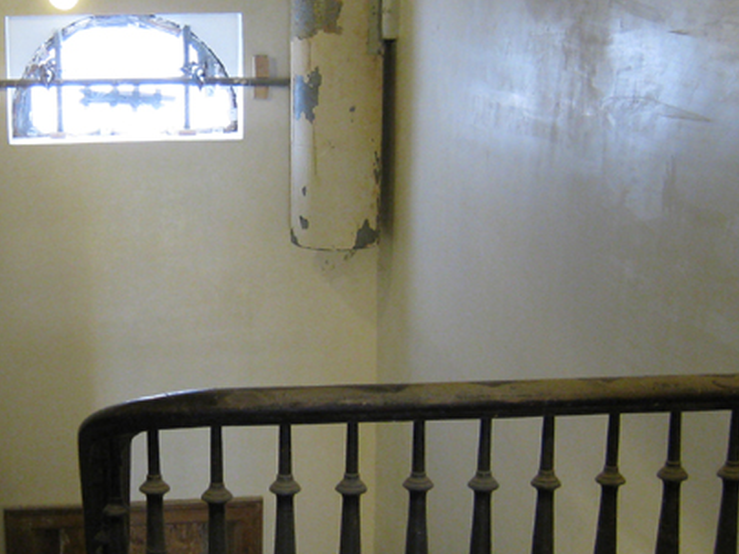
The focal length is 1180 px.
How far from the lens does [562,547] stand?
11.5ft

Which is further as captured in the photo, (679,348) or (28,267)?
(28,267)

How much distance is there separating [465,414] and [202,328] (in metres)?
3.72

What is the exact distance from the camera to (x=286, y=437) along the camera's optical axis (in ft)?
6.02

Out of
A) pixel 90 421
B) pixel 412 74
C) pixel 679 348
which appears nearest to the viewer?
pixel 90 421

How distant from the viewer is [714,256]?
267cm

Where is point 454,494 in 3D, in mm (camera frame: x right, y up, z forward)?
(300, -797, 4424)

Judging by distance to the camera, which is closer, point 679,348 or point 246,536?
point 679,348

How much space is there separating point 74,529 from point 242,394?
4.11 m

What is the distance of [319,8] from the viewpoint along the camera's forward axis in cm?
493

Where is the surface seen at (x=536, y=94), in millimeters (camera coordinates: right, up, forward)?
(484, 542, 3600)

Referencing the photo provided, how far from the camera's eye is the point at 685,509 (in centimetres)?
285

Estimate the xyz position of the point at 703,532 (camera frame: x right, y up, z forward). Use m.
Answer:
(0.72, -0.56, 2.74)

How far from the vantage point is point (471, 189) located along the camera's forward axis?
4.25 metres

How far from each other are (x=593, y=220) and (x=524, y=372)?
0.70 m

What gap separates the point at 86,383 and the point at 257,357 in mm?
806

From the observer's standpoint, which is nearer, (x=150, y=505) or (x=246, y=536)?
(x=150, y=505)

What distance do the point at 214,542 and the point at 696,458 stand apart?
1322mm

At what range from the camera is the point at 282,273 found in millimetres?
5476

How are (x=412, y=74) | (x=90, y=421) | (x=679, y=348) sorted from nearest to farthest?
(x=90, y=421), (x=679, y=348), (x=412, y=74)

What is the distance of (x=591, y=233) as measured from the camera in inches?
129

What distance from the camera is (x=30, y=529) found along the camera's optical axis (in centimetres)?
543

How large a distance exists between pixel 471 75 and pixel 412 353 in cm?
133
